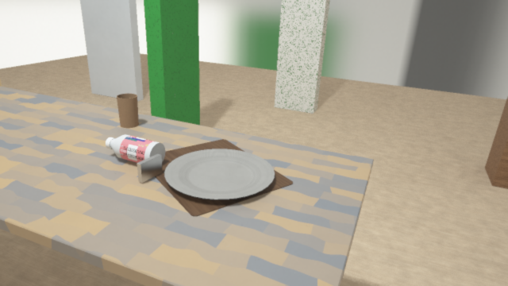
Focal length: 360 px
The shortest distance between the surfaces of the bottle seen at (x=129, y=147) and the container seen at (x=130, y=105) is 18.9 centimetres.
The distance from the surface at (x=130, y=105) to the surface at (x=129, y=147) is 27.9 centimetres.
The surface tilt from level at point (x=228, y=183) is 0°.
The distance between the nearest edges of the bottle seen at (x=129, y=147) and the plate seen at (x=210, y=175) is 3.3 centimetres.
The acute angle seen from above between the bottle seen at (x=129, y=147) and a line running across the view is 24°.
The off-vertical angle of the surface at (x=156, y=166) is 0°.
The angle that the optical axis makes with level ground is 22°.
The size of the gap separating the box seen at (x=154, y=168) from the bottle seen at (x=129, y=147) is 1.7 centimetres.
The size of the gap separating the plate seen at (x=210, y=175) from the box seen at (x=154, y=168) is 1.2 centimetres.
